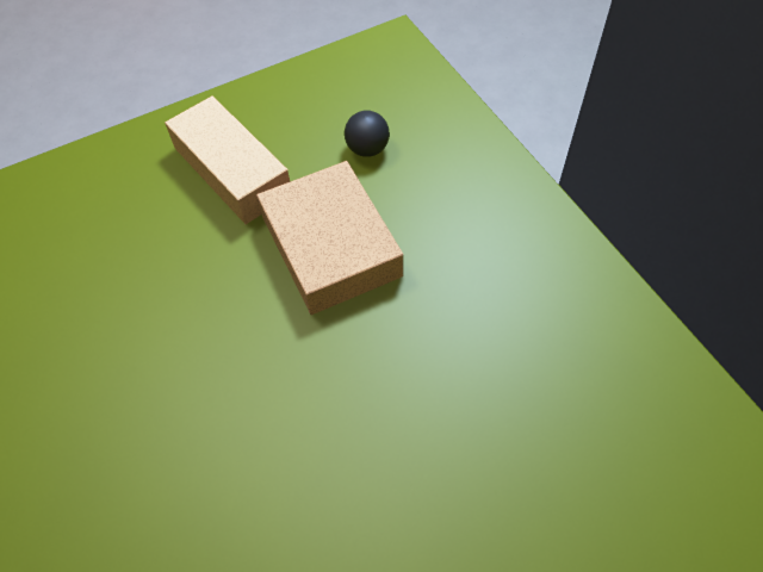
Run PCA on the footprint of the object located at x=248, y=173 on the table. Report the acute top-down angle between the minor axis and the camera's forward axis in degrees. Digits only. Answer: 50
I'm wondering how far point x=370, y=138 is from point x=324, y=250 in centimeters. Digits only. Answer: 12.0
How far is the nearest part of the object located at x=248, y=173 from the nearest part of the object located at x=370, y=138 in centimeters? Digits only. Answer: 6.2
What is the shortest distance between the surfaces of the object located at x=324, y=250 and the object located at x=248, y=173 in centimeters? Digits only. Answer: 0.4
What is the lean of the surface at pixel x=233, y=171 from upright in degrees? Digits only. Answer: 90
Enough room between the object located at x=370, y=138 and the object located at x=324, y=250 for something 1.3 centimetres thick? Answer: Yes
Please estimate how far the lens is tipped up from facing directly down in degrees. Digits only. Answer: 32
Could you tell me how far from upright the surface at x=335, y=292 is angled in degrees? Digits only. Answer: 0
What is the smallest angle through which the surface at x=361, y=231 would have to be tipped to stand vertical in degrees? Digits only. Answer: 90
